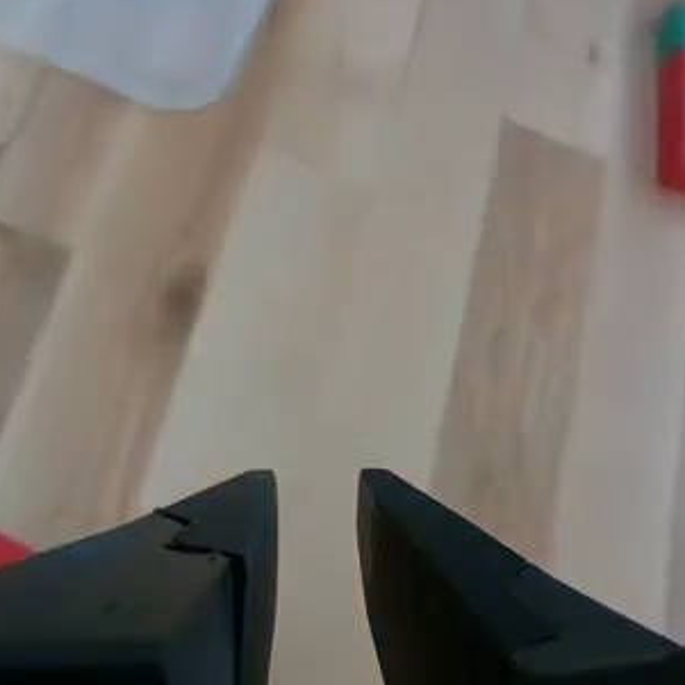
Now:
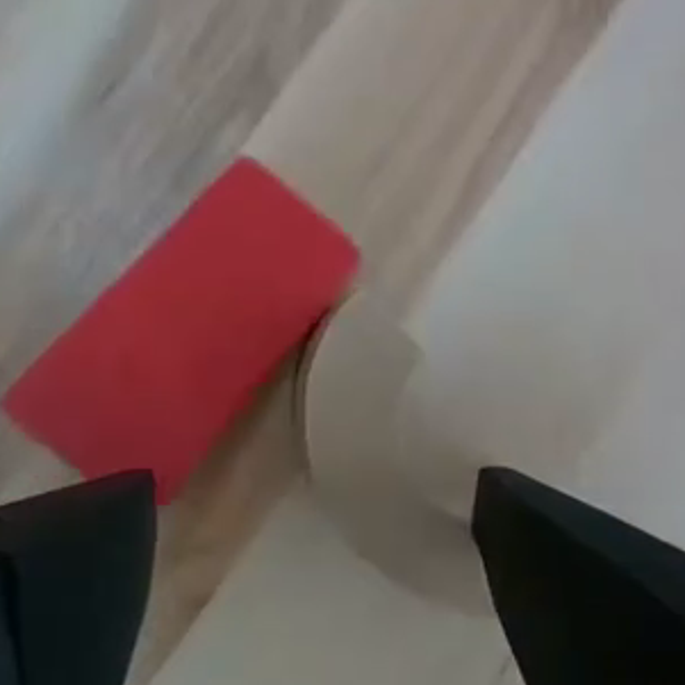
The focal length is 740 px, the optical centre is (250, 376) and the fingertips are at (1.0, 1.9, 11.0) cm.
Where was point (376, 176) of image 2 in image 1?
[60, 513]
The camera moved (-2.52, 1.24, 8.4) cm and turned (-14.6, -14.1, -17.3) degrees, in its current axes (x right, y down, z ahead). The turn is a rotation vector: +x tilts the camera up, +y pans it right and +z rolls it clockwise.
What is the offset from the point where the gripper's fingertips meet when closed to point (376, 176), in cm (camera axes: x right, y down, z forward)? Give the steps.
In image 1: (60, 513)
Lens distortion: small
With the camera's turn undone = (60, 513) rotated by (14.6, 14.1, 17.3) degrees = (242, 290)
Shift in x = 242 - 376 = -134 px
Pixels from centre = 242 - 250 = -8 px
Depth = (focal length × move right - pixels from centre × move ahead) / shift = (740 × (-2.52) - (-8) × 8.4) / (-134) = (-1864.8 - (-67.2)) / (-134) = -1797.6 / (-134) = 13.4 cm
Right of the camera = (x - centre x) × depth / focal length = (376 - 250) × 13.4 / 740 = 2.3 cm
Down from the camera = (y - centre y) × depth / focal length = (176 - 376) × 13.4 / 740 = -3.6 cm
From the fingertips = (right, down, depth) - fingertips = (2.3, -3.6, 13.4) - (1.0, 1.9, 11.0) = (1.3, -5.5, 2.4) cm
Would the fingertips close on that exact spot? no
